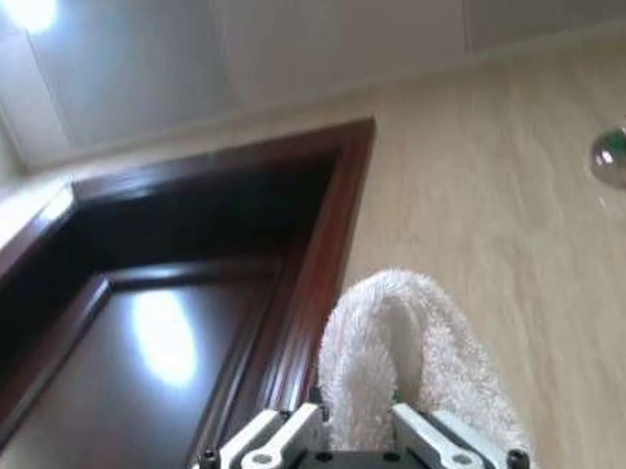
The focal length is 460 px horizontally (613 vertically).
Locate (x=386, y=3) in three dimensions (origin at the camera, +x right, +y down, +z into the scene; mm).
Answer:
(178, -419, 1106)

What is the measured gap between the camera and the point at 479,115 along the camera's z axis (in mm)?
903

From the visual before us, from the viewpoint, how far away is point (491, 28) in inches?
41.85

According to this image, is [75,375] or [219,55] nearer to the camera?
[75,375]

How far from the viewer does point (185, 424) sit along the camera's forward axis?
709 mm

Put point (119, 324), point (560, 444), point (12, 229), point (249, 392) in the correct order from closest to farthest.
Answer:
point (560, 444) → point (249, 392) → point (119, 324) → point (12, 229)

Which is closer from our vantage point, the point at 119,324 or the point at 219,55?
the point at 119,324

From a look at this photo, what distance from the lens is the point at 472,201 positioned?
70.1 centimetres

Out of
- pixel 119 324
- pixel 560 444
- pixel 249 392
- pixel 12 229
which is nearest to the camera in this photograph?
pixel 560 444

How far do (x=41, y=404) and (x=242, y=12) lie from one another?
0.825 m

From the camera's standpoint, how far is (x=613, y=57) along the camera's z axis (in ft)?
2.987

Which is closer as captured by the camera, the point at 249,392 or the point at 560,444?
the point at 560,444

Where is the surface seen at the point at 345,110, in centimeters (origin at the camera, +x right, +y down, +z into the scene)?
(8.1, -23.0, 113.6)

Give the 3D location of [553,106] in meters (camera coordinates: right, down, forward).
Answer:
(0.447, -0.179, 0.841)

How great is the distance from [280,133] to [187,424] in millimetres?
629

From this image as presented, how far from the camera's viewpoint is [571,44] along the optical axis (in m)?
1.015

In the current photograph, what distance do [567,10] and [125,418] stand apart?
1.097 metres

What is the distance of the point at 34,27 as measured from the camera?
1.366 m

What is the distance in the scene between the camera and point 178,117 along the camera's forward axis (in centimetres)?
137.4

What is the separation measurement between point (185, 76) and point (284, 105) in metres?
0.296

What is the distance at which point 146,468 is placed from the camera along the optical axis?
2.201 ft

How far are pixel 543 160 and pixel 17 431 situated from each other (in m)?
0.971

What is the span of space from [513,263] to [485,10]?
65.0cm
